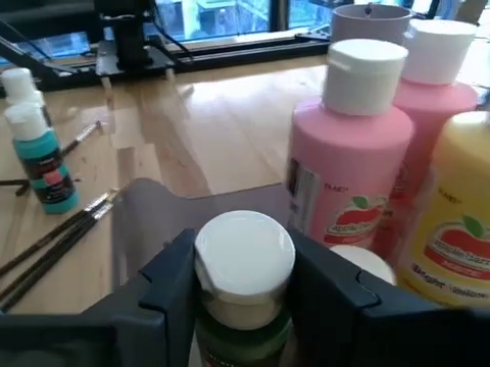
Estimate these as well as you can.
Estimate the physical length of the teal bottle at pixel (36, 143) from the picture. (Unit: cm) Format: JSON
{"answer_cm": 10.3}
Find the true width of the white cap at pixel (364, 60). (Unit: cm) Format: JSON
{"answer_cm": 2.5}
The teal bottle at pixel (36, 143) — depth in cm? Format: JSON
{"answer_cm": 26.5}
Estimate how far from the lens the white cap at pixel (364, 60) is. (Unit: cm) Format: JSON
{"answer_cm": 11.4}
